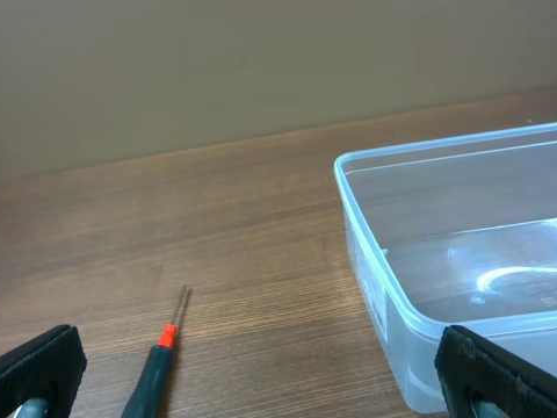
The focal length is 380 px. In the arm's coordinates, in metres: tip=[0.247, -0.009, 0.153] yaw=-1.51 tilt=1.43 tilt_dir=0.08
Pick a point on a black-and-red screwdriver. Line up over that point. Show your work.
Black-and-red screwdriver: at (152, 374)
Spot straight below the gripper: below the picture
Error right in the picture ≈ -0.097 m
Error up in the picture ≈ 0.094 m
Picture right, in the arm's axes = (cos(yaw), sin(yaw)) = (cos(-1.51), sin(-1.51)) = (0.061, -0.998)
Picture up, in the arm's axes = (-sin(yaw), cos(yaw)) = (0.998, 0.061)
Move = error right * picture right + error up * picture up = -0.097 * (0.061, -0.998) + 0.094 * (0.998, 0.061) = (0.088, 0.103) m
Target = tip + move = (0.247, -0.009) + (0.088, 0.103) = (0.335, 0.094) m
Distance to move = sqrt(0.088^2 + 0.103^2) = 0.135 m
Already lined up (within 0.02 m)? 0.135 >= 0.02, so no
